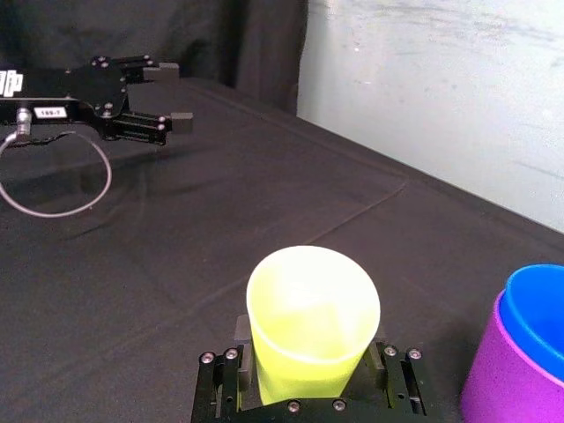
> What's the camera's distance to the cup at 310,327? No need to be exact.
Around 0.18 m
> What's the camera's distance to the surface at 188,92? No need to be exact.
Around 0.68 m
> What's the camera's distance to the surface at 425,72? No need to be exact.
Around 0.66 m
> What's the camera's distance to the surface at 107,409? No need to be exact.
Around 0.20 m
> What's the camera's distance to the surface at 125,239? No need to be exact.
Around 0.32 m
> What's the camera's distance to the surface at 364,126? No need to be exact.
Around 0.82 m
